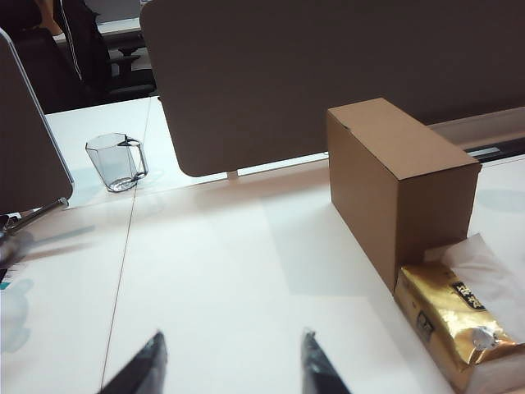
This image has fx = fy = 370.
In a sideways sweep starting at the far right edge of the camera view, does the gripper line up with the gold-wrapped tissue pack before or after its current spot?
before
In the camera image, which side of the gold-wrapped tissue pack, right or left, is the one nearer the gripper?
left
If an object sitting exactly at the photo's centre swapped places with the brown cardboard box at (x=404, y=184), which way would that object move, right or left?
right
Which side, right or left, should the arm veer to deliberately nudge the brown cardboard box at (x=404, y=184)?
right
